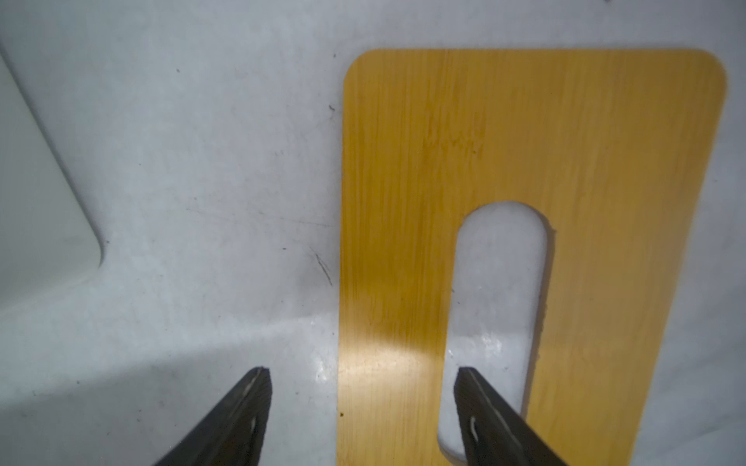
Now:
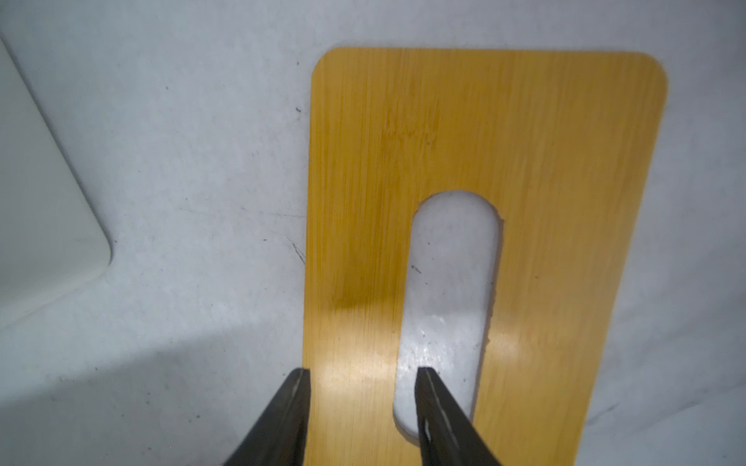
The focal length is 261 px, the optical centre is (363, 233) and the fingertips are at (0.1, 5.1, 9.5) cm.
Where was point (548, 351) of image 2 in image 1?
[600, 363]
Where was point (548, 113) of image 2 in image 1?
[601, 118]
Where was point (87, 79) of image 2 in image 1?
[79, 52]
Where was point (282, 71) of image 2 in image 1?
[315, 63]
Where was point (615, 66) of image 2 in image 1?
[673, 64]
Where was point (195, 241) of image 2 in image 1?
[203, 246]
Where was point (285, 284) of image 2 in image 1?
[305, 297]
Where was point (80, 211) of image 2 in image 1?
[66, 207]
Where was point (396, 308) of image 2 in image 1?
[440, 328]
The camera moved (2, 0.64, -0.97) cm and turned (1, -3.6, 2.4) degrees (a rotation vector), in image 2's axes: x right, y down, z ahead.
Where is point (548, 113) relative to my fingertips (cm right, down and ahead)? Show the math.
Same point in image 1: (601, 118)
Lens distortion: small
With the camera's turn undone = (601, 118) rotated by (-1, 3.6, -2.4) degrees = (625, 106)
Shift in x = 625 - 548 = 77 px
Pixels from centre = 625 - 363 = 262 px
Depth = (focal length * move right - pixels from centre * move ahead) / shift = (261 * 2 - 262 * (-0.97)) / 77 = (522 - (-254.14)) / 77 = 776.14 / 77 = 10.1 cm
Right of the camera ~ 7.2 cm
Down from the camera ~ -4.3 cm
Offset = (right, down, depth) - fingertips = (7.2, -4.3, 10.1) - (0.1, 5.1, 9.5) = (7.1, -9.4, 0.6) cm
Is that point where the fingertips would close? no
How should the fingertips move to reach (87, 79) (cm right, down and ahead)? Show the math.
Same point in image 1: (79, 52)
Lens distortion: small
With the camera's turn undone = (79, 52) rotated by (-1, 3.6, -2.4) degrees = (109, 80)
Shift in x = 109 - 87 = 22 px
Pixels from centre = 109 - 363 = -254 px
Depth = (focal length * move right - pixels from centre * move ahead) / shift = (261 * 2 - (-254) * (-0.97)) / 22 = (522 - 246.38) / 22 = 275.62 / 22 = 12.5 cm
Right of the camera ~ -13.3 cm
Down from the camera ~ -6.9 cm
Offset = (right, down, depth) - fingertips = (-13.3, -6.9, 12.5) - (0.1, 5.1, 9.5) = (-13.4, -12.0, 3.0) cm
Is that point where the fingertips would close? no
